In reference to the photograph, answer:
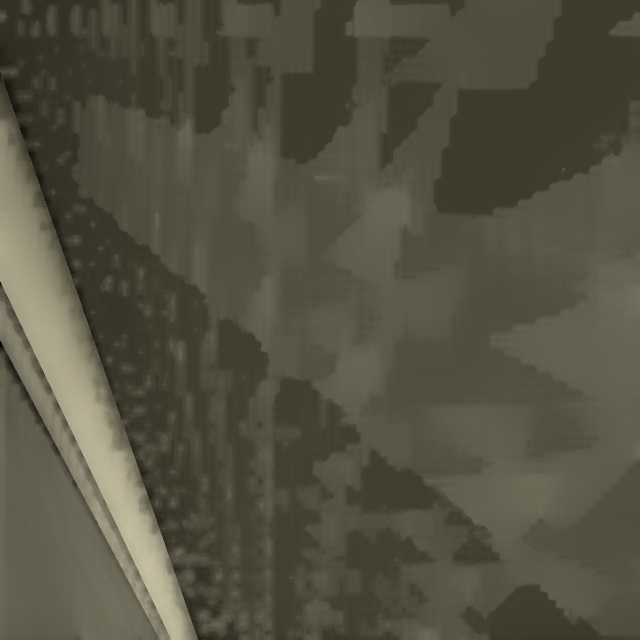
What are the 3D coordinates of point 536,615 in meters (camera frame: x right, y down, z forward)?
(0.050, 0.068, 0.083)

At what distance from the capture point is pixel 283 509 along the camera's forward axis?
182mm

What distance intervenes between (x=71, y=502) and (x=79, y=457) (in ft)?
0.882

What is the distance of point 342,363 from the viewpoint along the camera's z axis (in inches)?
4.10

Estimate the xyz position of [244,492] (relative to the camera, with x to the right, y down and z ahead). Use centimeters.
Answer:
(-4.7, 10.7, 22.3)

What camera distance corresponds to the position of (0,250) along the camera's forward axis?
0.412 meters

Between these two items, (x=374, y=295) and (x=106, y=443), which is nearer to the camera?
(x=374, y=295)

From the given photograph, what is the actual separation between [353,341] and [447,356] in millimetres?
28

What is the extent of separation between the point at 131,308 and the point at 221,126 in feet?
0.701

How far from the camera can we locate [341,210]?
8.4 cm

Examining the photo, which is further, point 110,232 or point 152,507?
point 152,507

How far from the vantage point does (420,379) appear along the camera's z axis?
0.084 metres

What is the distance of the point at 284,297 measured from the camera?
115 mm

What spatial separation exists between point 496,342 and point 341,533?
113 millimetres

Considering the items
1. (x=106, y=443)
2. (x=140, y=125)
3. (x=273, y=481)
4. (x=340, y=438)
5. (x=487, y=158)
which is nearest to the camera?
(x=487, y=158)

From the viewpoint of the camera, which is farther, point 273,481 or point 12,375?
point 12,375

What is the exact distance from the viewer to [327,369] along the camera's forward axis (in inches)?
4.37

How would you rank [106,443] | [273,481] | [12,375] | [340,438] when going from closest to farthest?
[340,438] < [273,481] < [12,375] < [106,443]

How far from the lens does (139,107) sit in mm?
146

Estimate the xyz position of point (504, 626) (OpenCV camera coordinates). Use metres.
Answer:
(0.047, 0.078, 0.092)

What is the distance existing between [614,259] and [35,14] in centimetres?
30.6

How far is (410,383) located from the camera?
3.42 inches

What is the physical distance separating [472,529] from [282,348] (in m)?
0.076
